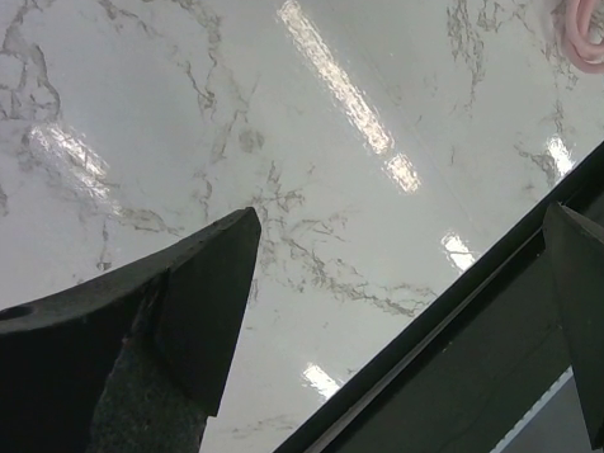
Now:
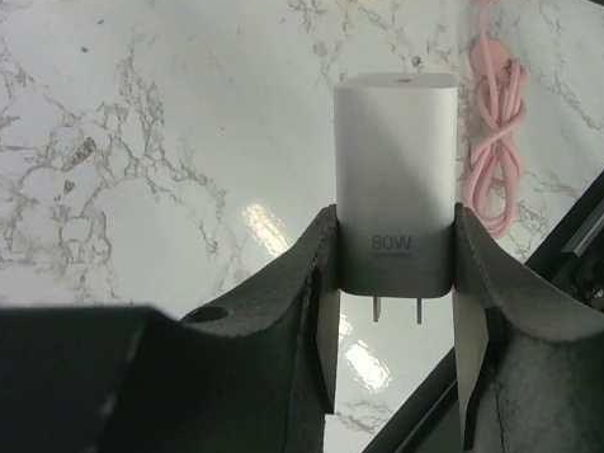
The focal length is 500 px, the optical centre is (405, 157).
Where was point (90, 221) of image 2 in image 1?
[20, 59]
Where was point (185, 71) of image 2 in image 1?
out of view
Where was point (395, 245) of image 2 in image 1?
out of view
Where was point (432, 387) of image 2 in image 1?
[484, 268]
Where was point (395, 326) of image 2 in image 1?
[448, 202]
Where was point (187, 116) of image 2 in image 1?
out of view
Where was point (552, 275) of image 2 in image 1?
out of view
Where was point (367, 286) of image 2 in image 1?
moved
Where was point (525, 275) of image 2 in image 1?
on the gripper
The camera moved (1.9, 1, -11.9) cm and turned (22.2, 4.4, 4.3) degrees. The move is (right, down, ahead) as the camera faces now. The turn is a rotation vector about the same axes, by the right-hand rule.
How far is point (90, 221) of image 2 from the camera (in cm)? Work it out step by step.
Match in image 1: (20, 59)
Lens distortion: too large to triangulate
Depth by eye ≈ 31.7 cm
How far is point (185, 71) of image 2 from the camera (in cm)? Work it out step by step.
Match in image 1: out of view, so can't triangulate
Depth by eye ≈ 36.2 cm
